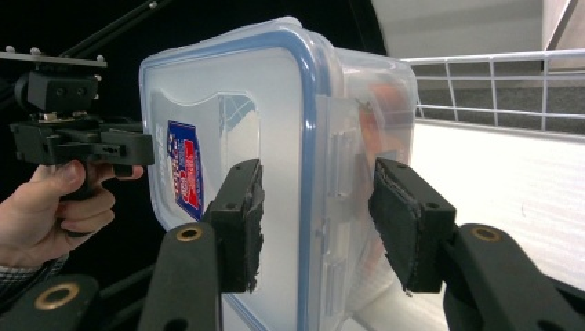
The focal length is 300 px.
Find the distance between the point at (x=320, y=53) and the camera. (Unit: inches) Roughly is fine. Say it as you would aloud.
three inches
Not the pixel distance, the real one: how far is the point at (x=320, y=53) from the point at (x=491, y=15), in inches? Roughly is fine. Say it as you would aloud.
sixty-six inches
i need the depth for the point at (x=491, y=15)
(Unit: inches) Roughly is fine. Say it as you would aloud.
fifty-three inches
